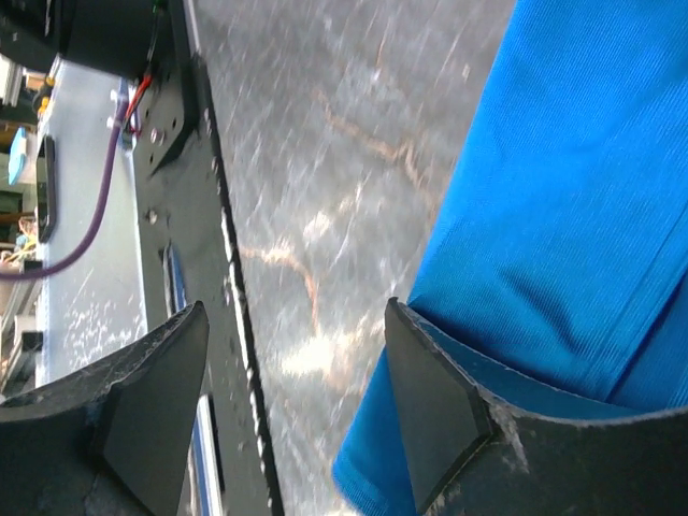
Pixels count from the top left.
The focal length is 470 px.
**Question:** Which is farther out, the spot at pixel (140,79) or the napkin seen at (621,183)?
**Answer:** The spot at pixel (140,79)

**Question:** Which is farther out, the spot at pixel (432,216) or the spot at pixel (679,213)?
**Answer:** The spot at pixel (432,216)

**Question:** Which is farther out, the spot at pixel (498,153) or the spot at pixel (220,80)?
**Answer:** The spot at pixel (220,80)

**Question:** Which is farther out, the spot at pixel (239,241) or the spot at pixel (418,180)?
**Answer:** The spot at pixel (239,241)

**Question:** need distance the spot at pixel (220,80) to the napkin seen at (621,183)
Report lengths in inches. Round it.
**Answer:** ~9 inches

